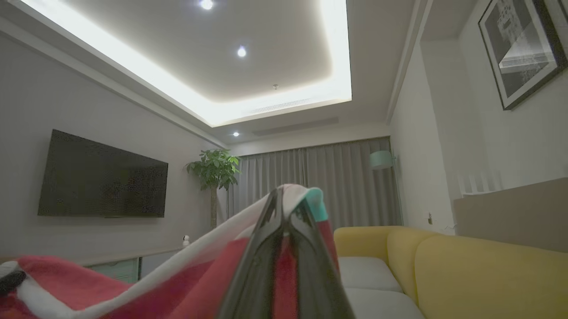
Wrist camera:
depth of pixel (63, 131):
182 centimeters
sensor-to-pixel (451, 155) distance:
152 centimeters
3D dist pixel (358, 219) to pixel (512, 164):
233 centimeters
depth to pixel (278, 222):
8 centimeters
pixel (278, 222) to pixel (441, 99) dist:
202 centimeters
